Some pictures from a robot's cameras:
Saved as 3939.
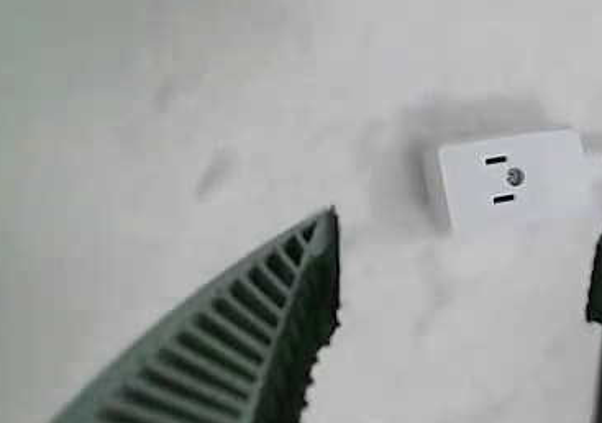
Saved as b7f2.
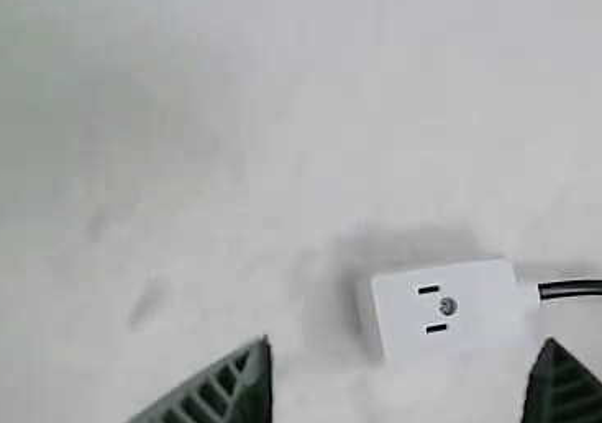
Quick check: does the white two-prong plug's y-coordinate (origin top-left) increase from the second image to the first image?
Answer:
no
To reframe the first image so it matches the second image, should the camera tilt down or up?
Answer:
up
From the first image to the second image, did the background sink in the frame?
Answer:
yes
